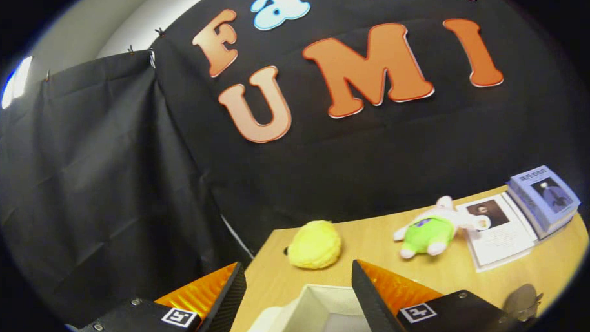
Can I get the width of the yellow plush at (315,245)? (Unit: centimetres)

14.4 cm

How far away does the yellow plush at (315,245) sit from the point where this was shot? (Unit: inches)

20.3 in

